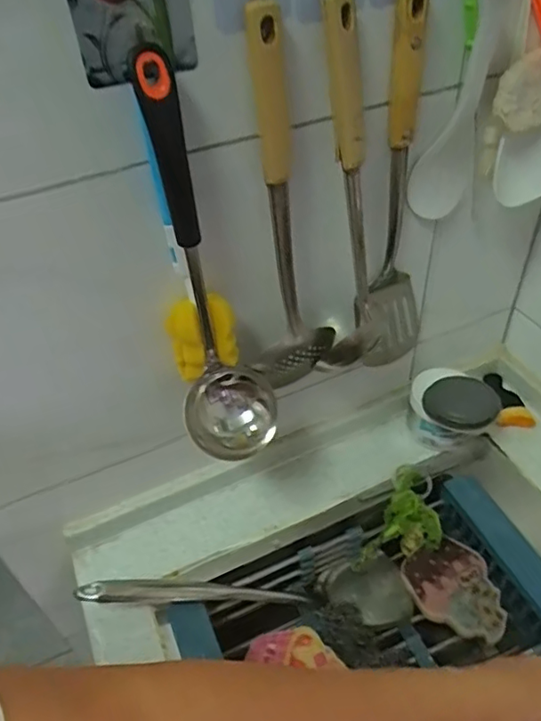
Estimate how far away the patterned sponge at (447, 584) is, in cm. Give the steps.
Endpoints: (442, 541), (498, 642)
Physical size ≈ 12.8 cm
Size in the image = sqrt((498 - 442)^2 + (642 - 541)^2) = 115 px
Focal length ≈ 580 px
Distance = focal length * physical size / size in the image = 580 * 12.8 / 115 = 64.6 cm
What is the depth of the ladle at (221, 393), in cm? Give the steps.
Endpoints: (132, 60), (255, 455)
Physical size ≈ 32.0 cm
Size in the image = sqrt((255 - 132)^2 + (455 - 60)^2) = 414 px
Distance = focal length * physical size / size in the image = 580 * 32.0 / 414 = 44.8 cm
